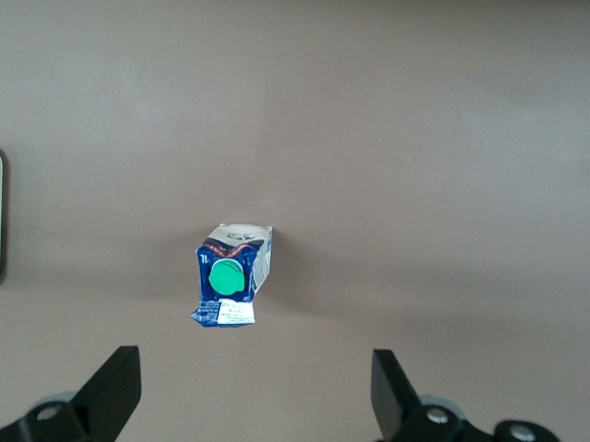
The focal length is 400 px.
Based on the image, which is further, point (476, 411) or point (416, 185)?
point (476, 411)

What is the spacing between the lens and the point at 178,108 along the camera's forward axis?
54.1 centimetres

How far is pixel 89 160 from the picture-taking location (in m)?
0.551

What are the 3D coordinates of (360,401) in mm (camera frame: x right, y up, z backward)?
(98, -273, -598)

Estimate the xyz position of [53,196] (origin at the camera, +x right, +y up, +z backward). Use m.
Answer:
(-0.350, 0.036, -0.558)

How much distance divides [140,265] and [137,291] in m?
0.041

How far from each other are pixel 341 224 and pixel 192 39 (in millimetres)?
328

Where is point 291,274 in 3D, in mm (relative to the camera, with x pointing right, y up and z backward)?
(-5, -77, -572)

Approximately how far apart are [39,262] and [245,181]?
0.330 m

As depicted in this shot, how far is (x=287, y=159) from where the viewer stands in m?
0.550

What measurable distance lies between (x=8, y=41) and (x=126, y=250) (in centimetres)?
33.1

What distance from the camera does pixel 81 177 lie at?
554mm

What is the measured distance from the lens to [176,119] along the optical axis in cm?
54.3

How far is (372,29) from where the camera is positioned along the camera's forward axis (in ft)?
1.727

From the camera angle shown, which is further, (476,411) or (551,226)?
(476,411)

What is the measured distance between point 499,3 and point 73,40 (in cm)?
57.9

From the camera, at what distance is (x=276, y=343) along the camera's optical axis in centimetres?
58.6

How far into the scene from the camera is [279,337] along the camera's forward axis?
23.03 inches

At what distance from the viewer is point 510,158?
549 millimetres

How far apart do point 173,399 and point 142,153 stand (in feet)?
1.228
